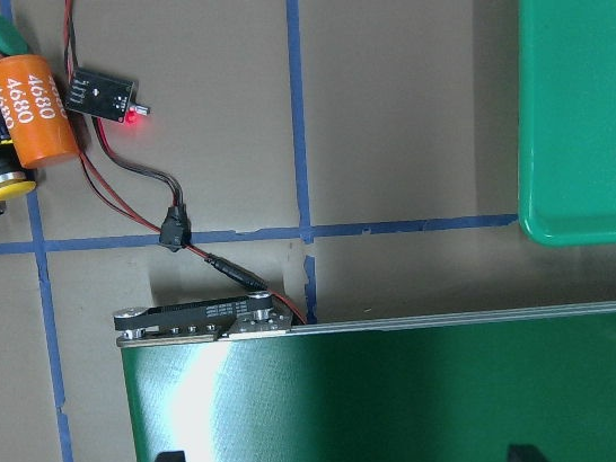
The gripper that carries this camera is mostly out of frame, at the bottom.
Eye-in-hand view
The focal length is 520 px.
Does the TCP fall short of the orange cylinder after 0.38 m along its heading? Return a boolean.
false
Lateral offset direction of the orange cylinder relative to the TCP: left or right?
Looks like left.
